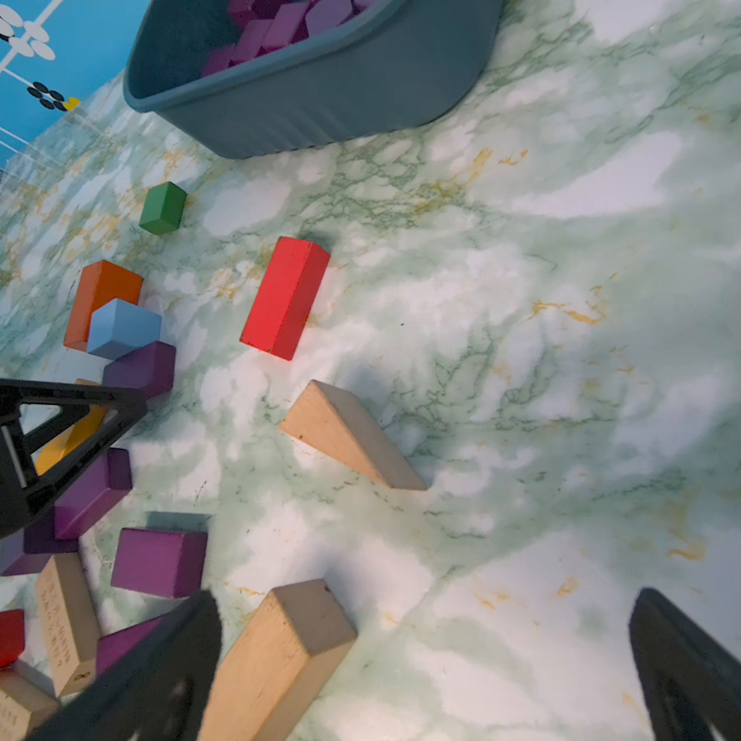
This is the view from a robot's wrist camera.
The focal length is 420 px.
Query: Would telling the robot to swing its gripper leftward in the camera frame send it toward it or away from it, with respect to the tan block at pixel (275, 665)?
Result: toward it
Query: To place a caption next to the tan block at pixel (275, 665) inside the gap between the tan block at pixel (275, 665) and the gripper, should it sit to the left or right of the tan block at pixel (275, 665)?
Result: right
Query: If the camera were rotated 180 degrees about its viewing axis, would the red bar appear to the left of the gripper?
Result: no
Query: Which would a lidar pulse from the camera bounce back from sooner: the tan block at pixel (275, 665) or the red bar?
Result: the tan block
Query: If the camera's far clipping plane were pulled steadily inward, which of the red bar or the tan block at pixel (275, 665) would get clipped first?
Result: the red bar
